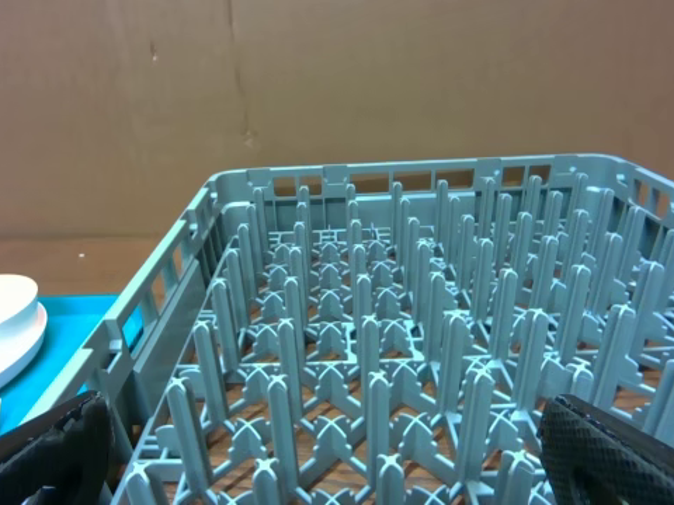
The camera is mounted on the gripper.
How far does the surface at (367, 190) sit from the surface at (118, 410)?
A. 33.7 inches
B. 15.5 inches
B
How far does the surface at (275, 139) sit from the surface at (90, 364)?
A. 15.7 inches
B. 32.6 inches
A
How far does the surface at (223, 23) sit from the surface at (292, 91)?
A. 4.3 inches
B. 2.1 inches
A
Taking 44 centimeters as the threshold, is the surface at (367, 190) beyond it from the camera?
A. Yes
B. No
A
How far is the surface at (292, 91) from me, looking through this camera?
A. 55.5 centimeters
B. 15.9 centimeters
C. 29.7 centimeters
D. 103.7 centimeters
A
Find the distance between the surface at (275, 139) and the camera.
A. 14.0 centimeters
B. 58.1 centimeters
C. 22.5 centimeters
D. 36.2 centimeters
B
